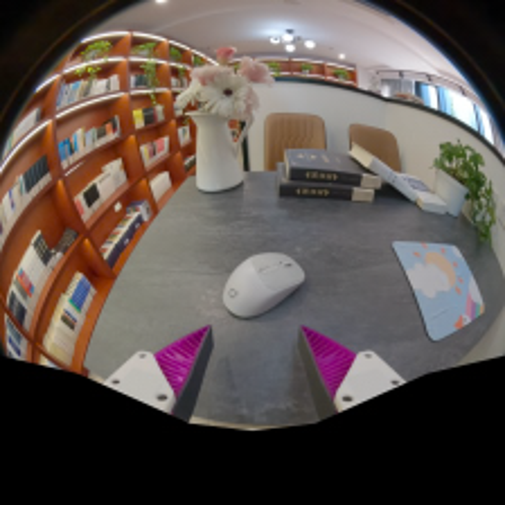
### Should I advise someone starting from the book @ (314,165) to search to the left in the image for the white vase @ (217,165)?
Yes.

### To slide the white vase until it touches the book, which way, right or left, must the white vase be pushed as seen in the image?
Right.

